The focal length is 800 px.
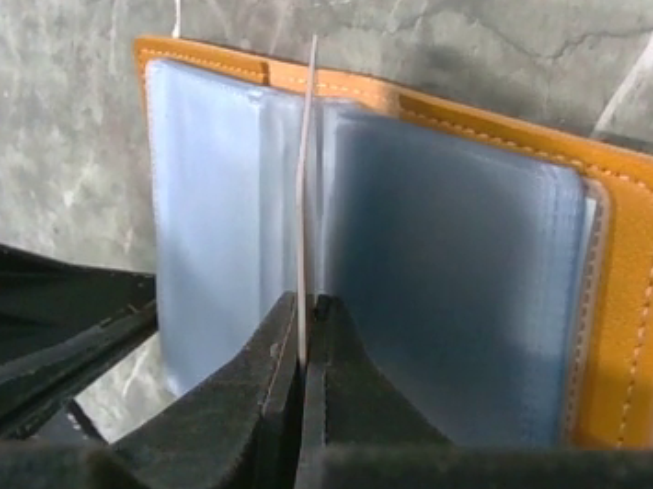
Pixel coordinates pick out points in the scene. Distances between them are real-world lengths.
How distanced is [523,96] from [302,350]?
2.13 inches

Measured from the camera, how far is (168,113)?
19.1 centimetres

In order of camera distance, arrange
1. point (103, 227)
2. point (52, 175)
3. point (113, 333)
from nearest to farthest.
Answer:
point (113, 333)
point (103, 227)
point (52, 175)

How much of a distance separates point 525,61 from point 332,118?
0.037 metres

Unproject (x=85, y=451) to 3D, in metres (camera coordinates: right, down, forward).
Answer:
(-0.010, 0.009, 0.034)

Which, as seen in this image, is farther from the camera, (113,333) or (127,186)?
(127,186)

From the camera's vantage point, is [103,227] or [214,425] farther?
[103,227]

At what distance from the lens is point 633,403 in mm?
108

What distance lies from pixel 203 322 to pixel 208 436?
0.124 metres

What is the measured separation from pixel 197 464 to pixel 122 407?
9.39 inches

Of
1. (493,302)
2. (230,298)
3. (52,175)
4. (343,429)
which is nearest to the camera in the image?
(343,429)

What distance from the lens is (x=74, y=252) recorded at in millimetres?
309

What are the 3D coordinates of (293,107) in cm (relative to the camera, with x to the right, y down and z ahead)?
(-0.7, -2.7, 15.7)

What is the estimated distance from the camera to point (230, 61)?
183mm

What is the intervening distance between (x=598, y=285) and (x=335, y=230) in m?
0.053

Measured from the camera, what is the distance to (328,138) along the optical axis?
0.145m

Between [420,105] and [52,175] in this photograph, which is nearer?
[420,105]

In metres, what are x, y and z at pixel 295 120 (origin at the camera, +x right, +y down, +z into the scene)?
(-0.006, -0.024, 0.156)

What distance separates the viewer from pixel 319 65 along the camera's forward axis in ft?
0.542

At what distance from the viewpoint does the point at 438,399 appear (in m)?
0.134

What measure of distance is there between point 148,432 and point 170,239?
0.411 feet

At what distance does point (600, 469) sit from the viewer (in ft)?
0.107

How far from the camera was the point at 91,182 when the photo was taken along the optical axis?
28.1cm
